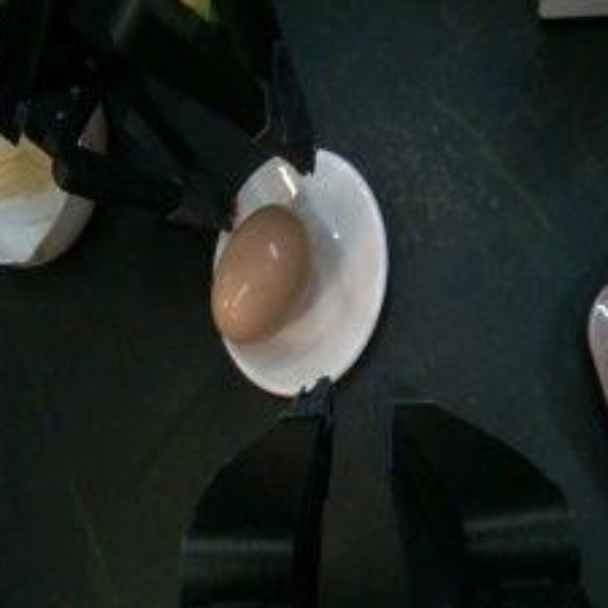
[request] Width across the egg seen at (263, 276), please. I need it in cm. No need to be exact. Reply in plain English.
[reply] The true width of the egg seen at (263, 276) is 4 cm.
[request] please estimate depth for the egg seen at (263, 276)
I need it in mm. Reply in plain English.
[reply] The range from the camera to the egg seen at (263, 276) is 200 mm.
